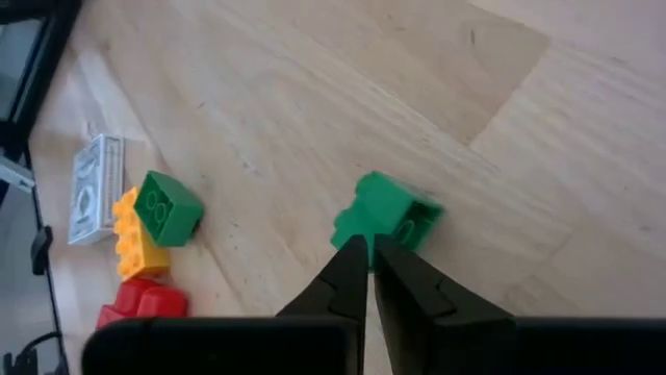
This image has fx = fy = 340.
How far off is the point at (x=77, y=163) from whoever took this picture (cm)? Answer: 32.7 cm
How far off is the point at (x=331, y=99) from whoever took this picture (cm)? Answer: 17.4 cm
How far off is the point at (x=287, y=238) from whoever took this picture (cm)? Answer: 17.9 cm
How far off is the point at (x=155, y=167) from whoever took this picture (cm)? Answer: 27.3 cm
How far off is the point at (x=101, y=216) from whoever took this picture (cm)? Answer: 28.2 cm
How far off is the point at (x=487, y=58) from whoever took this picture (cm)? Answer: 13.1 cm
